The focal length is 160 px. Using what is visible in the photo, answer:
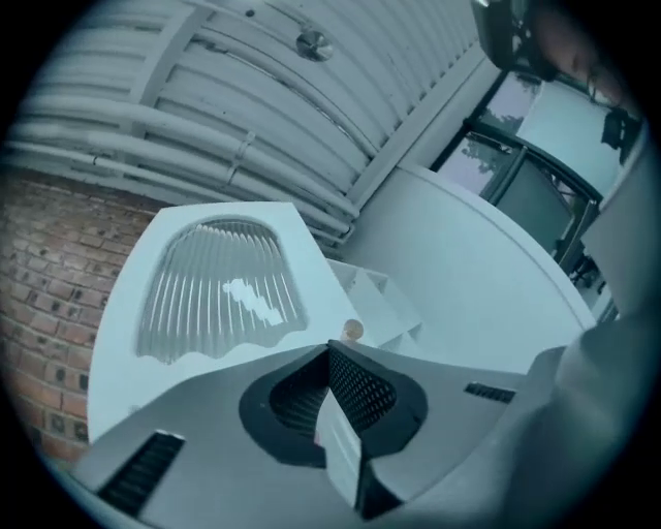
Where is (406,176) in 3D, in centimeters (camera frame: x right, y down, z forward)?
(69.4, -81.5, 125.1)

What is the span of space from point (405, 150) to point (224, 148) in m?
1.48

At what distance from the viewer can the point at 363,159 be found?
1.38 metres

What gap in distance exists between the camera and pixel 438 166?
4.330ft

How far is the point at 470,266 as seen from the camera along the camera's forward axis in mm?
833

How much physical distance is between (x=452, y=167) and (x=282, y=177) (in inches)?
65.52

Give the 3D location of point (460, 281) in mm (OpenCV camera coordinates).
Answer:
(858, 117, 864)

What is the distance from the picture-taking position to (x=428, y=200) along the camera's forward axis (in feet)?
3.59

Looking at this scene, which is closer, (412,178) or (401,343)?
(401,343)

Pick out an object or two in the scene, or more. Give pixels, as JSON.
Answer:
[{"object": "knob", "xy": [354, 331]}]

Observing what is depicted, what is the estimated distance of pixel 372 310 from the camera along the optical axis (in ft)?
2.00

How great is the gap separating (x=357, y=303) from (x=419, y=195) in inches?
42.68

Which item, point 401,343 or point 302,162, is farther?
point 302,162

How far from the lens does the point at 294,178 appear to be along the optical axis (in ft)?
2.82

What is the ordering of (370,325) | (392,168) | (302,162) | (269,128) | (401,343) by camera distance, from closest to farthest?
(401,343)
(370,325)
(269,128)
(302,162)
(392,168)

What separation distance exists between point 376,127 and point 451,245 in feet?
4.12

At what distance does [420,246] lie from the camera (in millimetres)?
1092

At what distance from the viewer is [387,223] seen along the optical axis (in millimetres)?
1320
